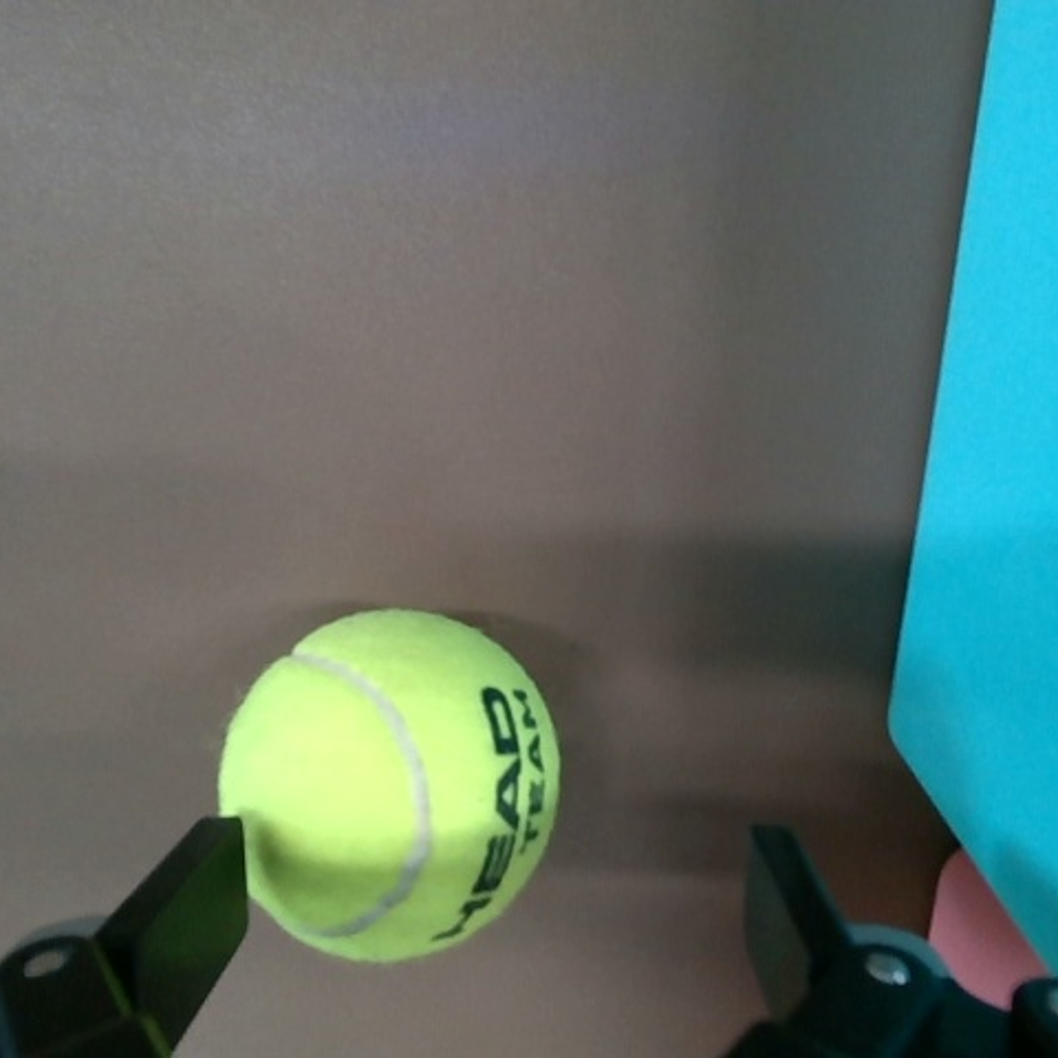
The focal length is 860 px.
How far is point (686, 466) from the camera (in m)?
0.192
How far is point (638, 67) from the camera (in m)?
0.176
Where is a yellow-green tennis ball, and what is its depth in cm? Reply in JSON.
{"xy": [389, 761], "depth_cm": 14.9}
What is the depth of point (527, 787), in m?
0.162
